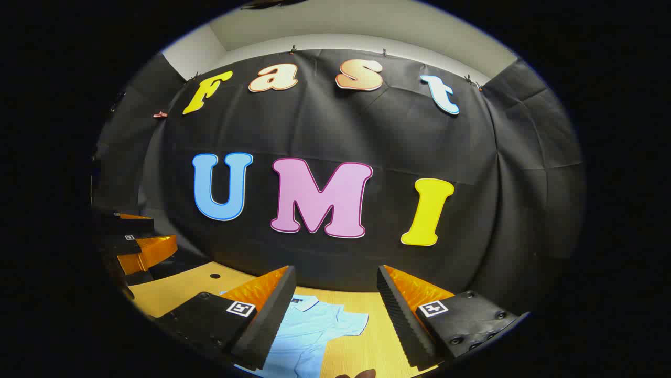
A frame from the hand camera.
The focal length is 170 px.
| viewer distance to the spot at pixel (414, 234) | 56.8 cm |
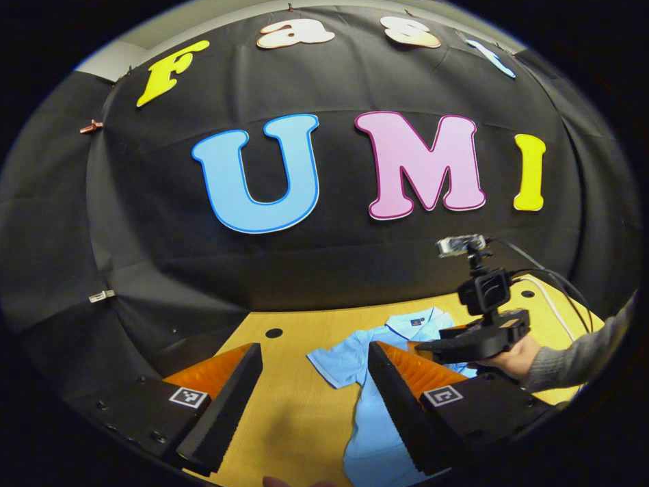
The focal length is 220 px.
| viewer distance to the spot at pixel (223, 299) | 67.2 cm |
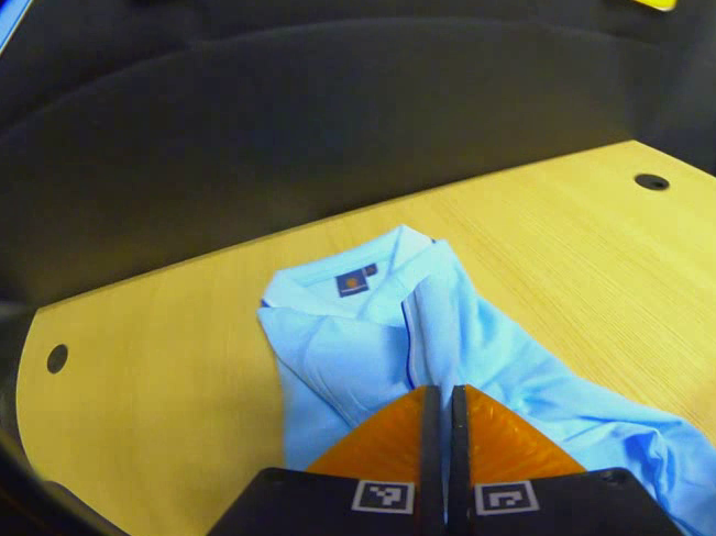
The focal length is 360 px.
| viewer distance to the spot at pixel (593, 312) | 22.6 cm |
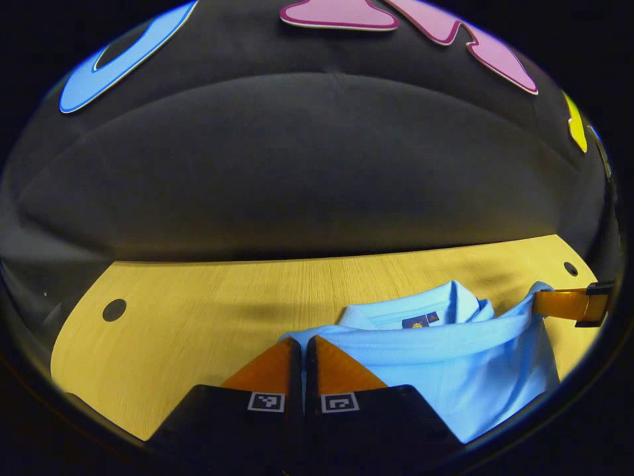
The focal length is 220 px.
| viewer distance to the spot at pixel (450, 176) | 19.6 cm |
